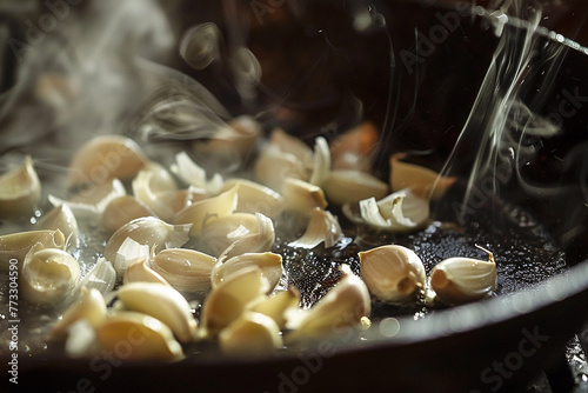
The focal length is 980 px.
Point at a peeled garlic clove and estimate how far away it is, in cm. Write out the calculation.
Position in the image: (139, 337)
Edges: (99, 326), (181, 348)
Span in pixels = √((181 - 99)² + (348 - 326)²) = 85 px
Physical span ≈ 2.8 cm
Distance from the camera = focal length × physical span / span in pixels = 980 × 2.8 / 85 = 32.3 cm
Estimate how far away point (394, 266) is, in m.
0.37
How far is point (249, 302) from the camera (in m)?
0.34
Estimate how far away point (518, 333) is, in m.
0.30
